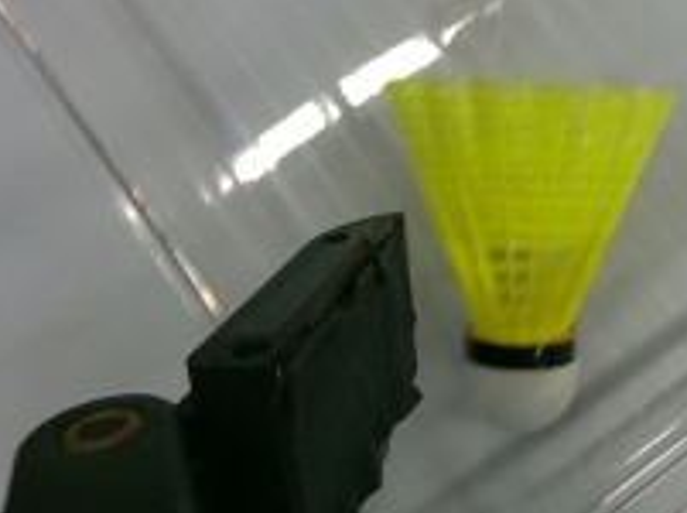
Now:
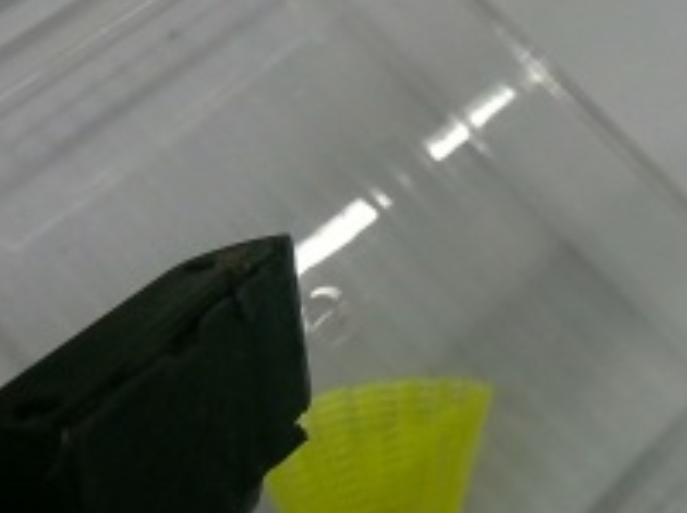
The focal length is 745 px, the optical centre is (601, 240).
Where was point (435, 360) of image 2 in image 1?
[590, 86]
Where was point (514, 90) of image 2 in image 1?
out of view
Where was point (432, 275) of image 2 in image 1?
out of view
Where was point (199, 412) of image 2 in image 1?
on the gripper
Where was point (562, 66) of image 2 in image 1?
out of view
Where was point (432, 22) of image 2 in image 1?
out of view
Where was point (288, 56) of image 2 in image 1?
out of view
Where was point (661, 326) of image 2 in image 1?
out of view
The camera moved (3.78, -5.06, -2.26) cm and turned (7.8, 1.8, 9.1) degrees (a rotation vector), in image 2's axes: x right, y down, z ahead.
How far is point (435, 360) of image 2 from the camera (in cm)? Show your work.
In image 1: (590, 86)
Lens distortion: small
With the camera's turn undone = (590, 86) rotated by (-7.8, -1.8, -9.1) degrees = (551, 194)
Disparity in y = 194 - 360 = -166 px
Pixels from centre = 194 - 240 = -46 px
Depth = (focal length * move down - pixels from centre * move ahead) / disparity = (745 * (-5.06) - (-46) * (-2.26)) / (-166) = (-3769.7 - 103.96) / (-166) = -3873.66 / (-166) = 23.3 cm
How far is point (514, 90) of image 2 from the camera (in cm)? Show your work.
In image 1: out of view, so can't triangulate
Estimated depth ~ 26.1 cm
